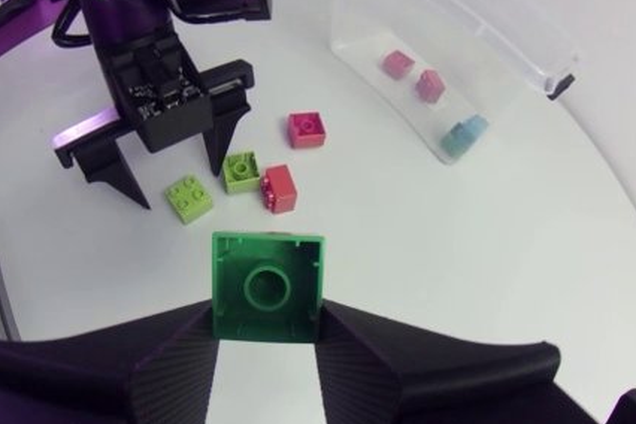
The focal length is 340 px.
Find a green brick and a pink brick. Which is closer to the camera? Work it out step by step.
Green brick: pixel (269, 265), depth ≈ 9.5 cm
Pink brick: pixel (430, 87), depth ≈ 30.5 cm
Compare the depths: 9.5 < 30.5
Answer: green brick
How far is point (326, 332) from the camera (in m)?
0.087
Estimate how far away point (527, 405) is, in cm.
3.4
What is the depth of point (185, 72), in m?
0.193
